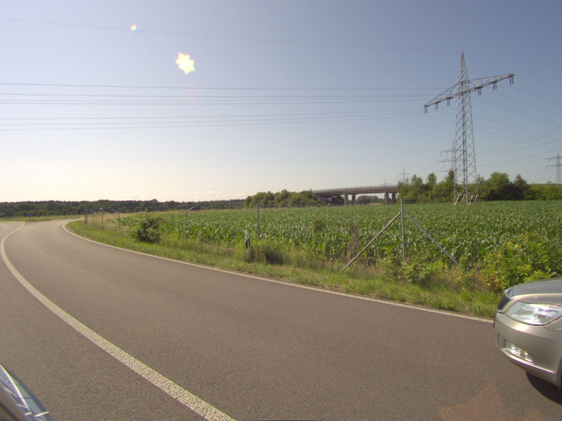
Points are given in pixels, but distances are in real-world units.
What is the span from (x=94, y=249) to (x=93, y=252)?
144cm

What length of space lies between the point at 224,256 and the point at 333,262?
15.3 ft

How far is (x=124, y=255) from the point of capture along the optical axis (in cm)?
1378

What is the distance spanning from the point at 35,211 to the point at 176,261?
1933 inches

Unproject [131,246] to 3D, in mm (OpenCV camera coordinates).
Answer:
(-6977, 1627, 16685)

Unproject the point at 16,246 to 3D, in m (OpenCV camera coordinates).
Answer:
(-12.83, 1.72, 17.43)

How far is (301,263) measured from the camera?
395 inches

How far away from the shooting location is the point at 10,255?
13602 mm

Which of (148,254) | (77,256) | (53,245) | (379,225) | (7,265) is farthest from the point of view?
(379,225)

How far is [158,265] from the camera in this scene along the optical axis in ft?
35.8

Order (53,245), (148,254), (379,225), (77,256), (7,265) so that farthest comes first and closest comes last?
(379,225) → (53,245) → (148,254) → (77,256) → (7,265)

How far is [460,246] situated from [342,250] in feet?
14.0

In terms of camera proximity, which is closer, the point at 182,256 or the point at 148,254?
the point at 182,256

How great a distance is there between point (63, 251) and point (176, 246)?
477 centimetres

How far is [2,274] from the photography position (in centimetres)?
921

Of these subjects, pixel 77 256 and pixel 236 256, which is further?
pixel 77 256

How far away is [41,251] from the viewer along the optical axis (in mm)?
15157

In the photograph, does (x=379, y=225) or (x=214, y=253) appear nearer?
(x=214, y=253)

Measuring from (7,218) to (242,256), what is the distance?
58.6 meters

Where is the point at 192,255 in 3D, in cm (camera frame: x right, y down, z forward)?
(-297, 147, 1188)

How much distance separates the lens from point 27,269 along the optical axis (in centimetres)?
1004

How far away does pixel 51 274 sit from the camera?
30.6 ft

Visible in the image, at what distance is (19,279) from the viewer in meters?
8.52
